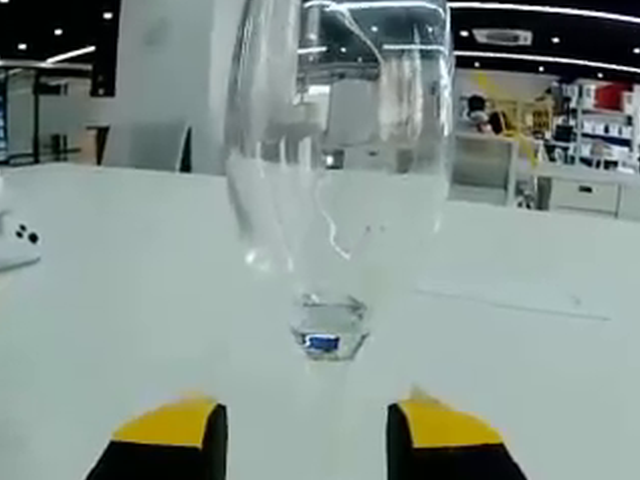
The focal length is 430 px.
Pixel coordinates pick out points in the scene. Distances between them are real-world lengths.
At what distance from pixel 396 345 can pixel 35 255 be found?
0.46 m

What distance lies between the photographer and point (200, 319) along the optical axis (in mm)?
392

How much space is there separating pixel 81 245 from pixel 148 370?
1.252 ft

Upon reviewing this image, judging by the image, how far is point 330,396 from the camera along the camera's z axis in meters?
0.29

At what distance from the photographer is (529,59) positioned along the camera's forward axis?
15.807ft

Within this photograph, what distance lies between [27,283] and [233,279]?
0.26 m

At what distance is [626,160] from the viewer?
14.304 feet

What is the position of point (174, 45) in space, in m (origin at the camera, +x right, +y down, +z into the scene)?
(-1.000, -1.329, 2.597)

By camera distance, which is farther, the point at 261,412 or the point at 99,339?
the point at 99,339

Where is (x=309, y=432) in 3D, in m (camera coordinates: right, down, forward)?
(-0.005, 0.121, 0.249)

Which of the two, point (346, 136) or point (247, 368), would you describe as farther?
point (247, 368)

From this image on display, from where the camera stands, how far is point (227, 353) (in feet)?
1.11

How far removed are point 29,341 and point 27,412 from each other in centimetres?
10.6

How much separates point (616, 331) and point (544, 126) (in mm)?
5183

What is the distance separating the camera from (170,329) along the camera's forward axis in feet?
1.20

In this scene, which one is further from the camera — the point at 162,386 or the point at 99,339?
the point at 99,339

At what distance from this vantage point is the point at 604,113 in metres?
4.49

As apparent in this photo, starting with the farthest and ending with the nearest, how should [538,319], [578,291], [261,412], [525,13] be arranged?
[525,13], [578,291], [538,319], [261,412]

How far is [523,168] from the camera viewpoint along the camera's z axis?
7.647ft

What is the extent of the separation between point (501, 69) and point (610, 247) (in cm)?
522.3

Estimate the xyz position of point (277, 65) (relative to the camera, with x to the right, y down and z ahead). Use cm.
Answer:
(-0.9, -3.7, 8.5)

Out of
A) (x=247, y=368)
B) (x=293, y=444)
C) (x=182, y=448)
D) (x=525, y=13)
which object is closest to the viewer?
(x=182, y=448)

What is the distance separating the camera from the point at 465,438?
0.284 feet
